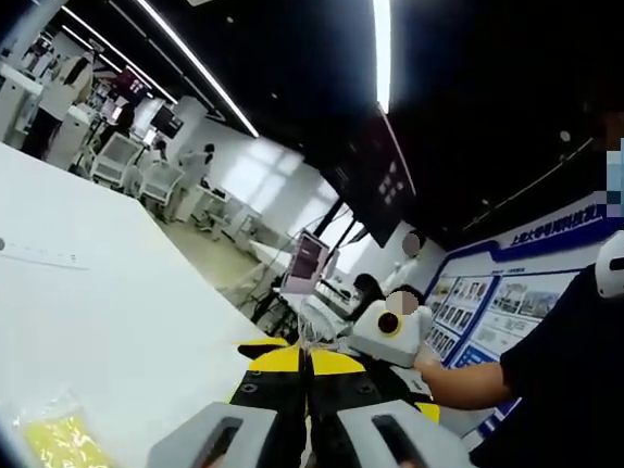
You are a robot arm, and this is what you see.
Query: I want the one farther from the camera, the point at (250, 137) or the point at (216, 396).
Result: I'd go with the point at (250, 137).
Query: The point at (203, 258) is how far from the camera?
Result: I'd say 10.1 ft.
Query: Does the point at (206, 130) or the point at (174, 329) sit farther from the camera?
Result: My answer is the point at (206, 130).
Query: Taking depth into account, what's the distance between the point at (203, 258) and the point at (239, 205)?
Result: About 6.6 ft, straight-line.
